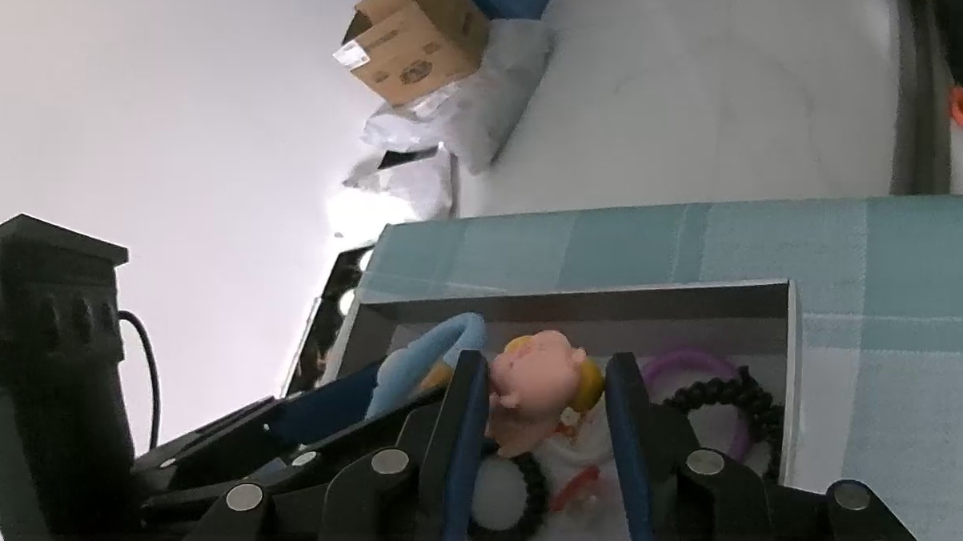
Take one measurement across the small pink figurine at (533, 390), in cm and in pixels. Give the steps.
Real span: about 2.2 cm
Edges: (505, 348), (557, 424)
Span in pixels = sqrt((557 - 505)^2 + (424 - 348)^2) = 92 px
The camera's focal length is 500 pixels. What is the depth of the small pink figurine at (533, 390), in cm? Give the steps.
Distance from the camera = focal length * real span / span in pixels = 500 * 2.2 / 92 = 12.0 cm
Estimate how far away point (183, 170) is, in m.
0.778
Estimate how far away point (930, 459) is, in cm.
11.5
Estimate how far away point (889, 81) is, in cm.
61.4
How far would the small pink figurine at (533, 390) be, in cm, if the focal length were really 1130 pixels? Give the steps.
Distance from the camera = focal length * real span / span in pixels = 1130 * 2.2 / 92 = 27.0 cm
